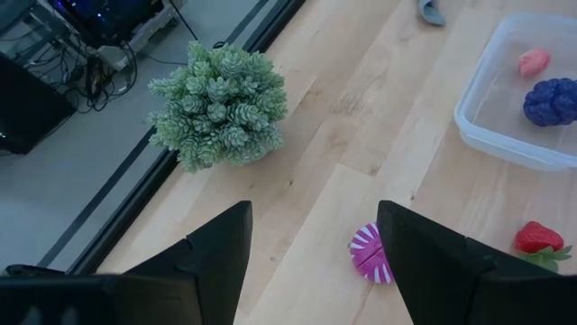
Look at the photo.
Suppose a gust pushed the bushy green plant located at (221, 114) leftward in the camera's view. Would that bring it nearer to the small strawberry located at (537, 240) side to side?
no
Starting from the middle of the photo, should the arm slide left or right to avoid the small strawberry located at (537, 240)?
left
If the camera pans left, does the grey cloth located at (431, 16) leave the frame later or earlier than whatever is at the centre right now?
earlier
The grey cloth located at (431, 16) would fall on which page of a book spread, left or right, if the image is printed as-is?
right
